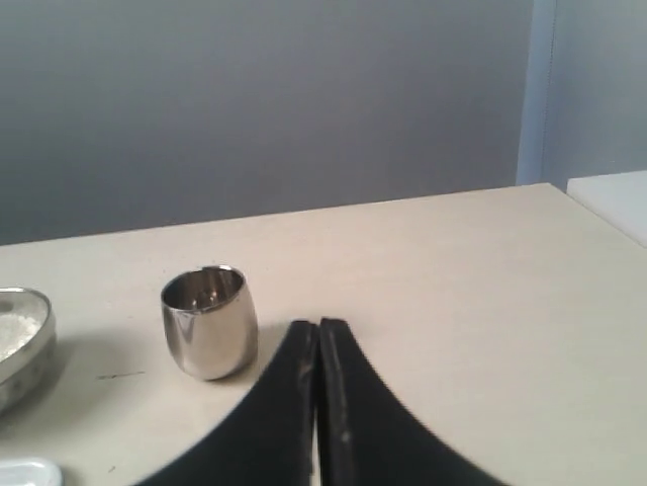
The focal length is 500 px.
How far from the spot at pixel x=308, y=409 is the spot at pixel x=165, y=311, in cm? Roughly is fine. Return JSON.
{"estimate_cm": 33}
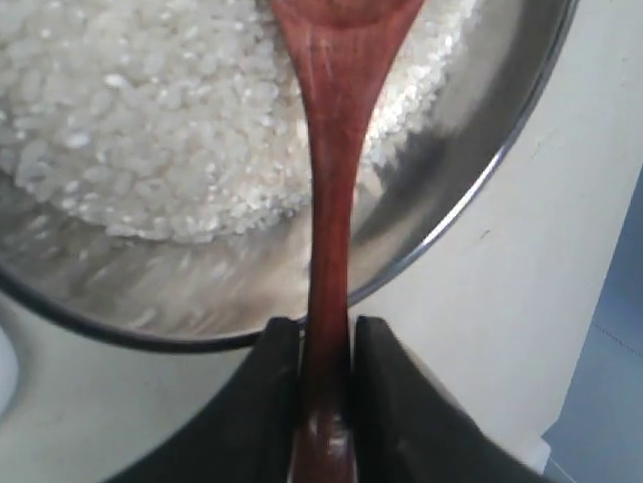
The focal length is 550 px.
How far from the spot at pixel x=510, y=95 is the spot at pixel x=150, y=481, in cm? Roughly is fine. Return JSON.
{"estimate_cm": 12}
